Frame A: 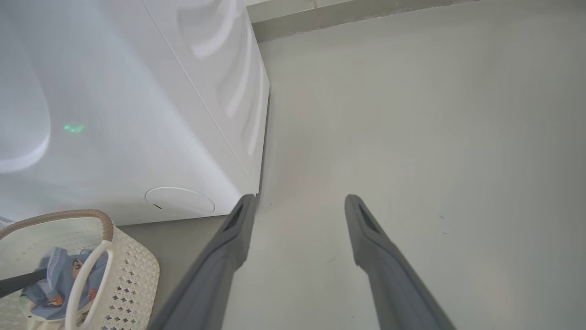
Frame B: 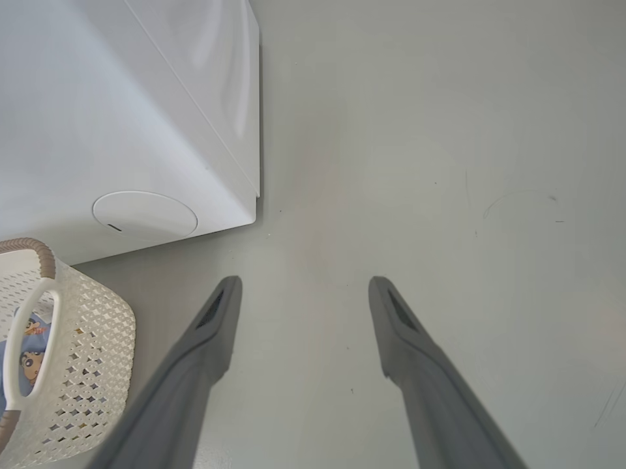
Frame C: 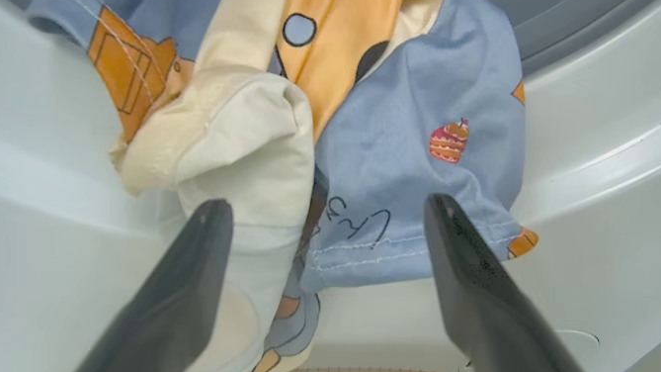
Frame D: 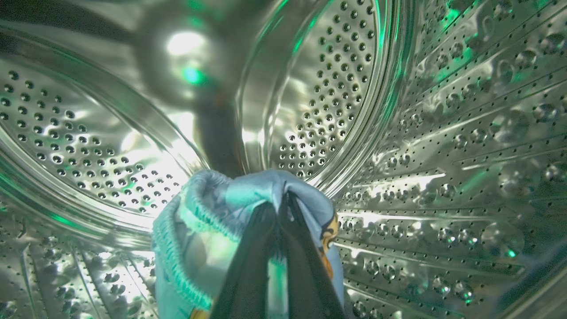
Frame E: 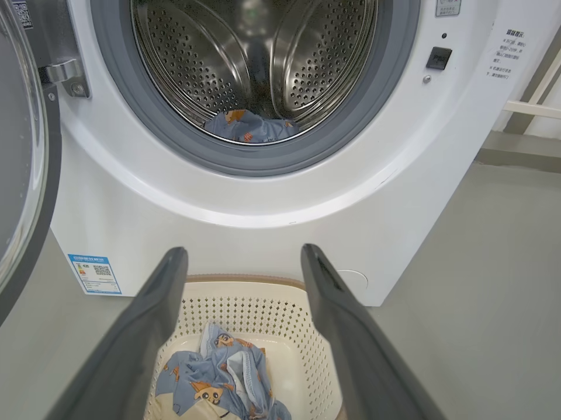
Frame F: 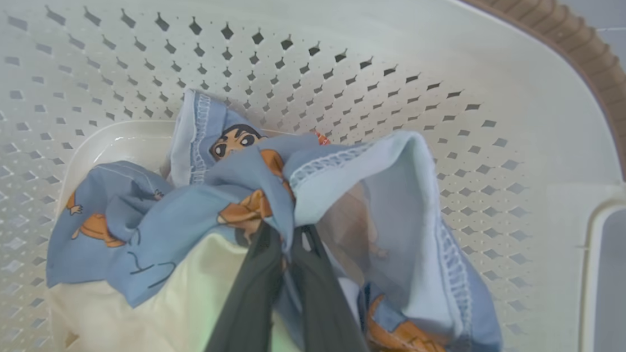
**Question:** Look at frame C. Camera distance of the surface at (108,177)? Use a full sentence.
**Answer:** Measured from the camera, the surface at (108,177) is 0.231 m away.

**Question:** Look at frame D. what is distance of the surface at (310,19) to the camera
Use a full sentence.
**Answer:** The z-distance from the camera to the surface at (310,19) is 0.246 m.

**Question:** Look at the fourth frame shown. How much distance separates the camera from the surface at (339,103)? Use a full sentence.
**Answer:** The distance between the camera and the surface at (339,103) comes out to 0.286 m.

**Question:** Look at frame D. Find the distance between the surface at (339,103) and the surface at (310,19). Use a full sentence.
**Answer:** A straight line from the surface at (339,103) to the surface at (310,19) would be 0.106 m long.

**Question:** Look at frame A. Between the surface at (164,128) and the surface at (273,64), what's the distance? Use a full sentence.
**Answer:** Taking depth into account, the surface at (164,128) and the surface at (273,64) are 0.544 m apart.

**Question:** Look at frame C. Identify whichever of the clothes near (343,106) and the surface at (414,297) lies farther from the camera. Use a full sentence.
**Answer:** Comparing the surface at (414,297) and the clothes near (343,106), the more distant object is the surface at (414,297).

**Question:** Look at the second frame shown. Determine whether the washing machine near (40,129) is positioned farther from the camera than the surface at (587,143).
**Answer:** nope

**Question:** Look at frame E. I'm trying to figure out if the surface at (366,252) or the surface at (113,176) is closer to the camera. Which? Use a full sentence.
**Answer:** Of the two, the surface at (366,252) and the surface at (113,176), the one nearest the camera is the surface at (113,176).

